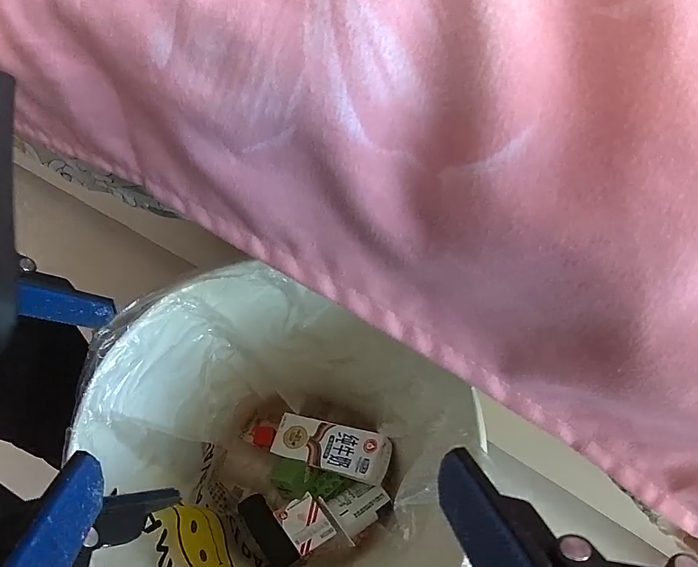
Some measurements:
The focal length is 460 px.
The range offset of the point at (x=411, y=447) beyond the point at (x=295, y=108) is 291 mm.
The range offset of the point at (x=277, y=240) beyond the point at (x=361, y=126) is 48 mm.
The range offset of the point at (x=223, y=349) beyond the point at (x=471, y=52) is 251 mm.
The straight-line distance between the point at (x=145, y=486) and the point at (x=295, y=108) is 300 mm.
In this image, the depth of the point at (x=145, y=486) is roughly 287 mm.
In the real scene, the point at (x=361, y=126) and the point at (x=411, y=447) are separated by 351 mm, point to point.
